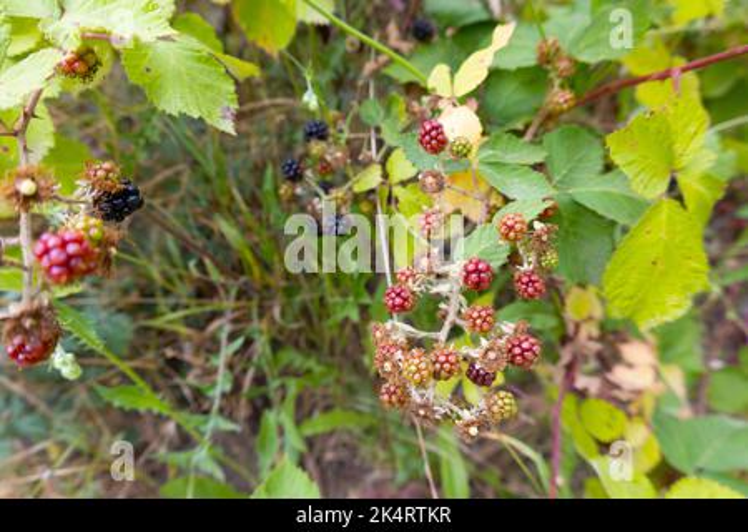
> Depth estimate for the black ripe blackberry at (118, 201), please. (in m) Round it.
0.26
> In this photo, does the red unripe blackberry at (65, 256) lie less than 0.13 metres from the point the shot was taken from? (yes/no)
No.
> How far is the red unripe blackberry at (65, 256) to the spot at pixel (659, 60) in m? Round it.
0.26
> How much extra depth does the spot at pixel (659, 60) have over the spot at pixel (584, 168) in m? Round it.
0.06
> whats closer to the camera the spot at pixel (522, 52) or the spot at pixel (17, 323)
spot at pixel (17, 323)
